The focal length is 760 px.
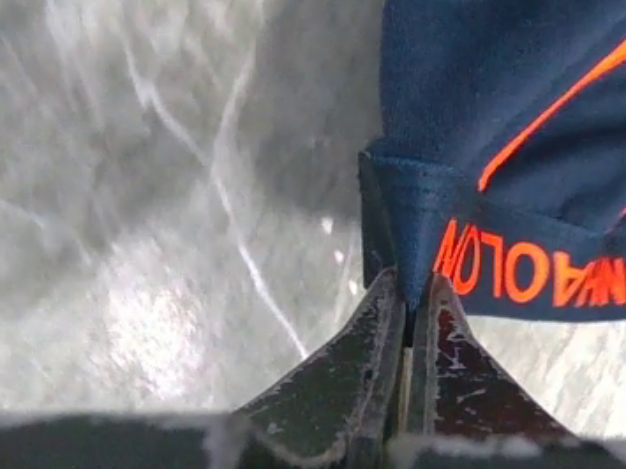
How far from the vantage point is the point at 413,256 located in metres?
0.128

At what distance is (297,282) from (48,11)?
88 millimetres

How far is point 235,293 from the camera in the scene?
20.2 centimetres

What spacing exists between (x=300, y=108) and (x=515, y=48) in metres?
0.059

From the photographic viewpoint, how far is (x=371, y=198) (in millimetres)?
135

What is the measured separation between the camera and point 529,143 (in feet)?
0.716

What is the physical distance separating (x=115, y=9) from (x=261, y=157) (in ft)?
0.158

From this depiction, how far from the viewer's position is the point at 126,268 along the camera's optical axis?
0.188m

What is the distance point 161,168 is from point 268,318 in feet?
0.161

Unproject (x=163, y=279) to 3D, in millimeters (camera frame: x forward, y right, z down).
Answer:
(192, -35, 10)

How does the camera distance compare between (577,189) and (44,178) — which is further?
(577,189)

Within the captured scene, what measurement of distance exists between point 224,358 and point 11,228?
6.0 centimetres

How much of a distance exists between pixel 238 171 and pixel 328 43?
41mm

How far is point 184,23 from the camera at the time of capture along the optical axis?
0.181 m

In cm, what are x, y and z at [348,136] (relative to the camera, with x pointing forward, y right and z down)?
(20.7, 1.0, -2.7)

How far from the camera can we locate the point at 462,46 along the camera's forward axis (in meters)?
0.164

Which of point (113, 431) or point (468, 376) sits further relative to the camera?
point (468, 376)

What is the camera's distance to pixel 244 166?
195 millimetres

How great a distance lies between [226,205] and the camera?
0.641ft

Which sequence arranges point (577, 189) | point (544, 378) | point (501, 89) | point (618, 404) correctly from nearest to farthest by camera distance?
1. point (501, 89)
2. point (577, 189)
3. point (544, 378)
4. point (618, 404)

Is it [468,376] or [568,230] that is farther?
[568,230]

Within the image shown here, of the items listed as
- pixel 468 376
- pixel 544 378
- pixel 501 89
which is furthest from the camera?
pixel 544 378

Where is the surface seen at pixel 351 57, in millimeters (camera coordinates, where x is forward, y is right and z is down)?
(202, 11, -47)
